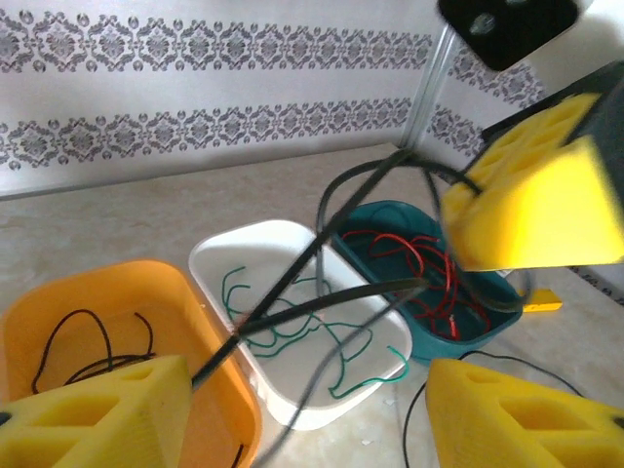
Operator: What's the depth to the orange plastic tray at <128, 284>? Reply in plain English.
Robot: I'd say 40.7 centimeters.
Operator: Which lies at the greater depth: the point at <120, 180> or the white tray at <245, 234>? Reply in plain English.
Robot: The point at <120, 180> is more distant.
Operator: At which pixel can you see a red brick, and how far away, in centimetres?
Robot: I don't see the red brick anywhere in the frame.
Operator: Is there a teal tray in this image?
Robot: Yes.
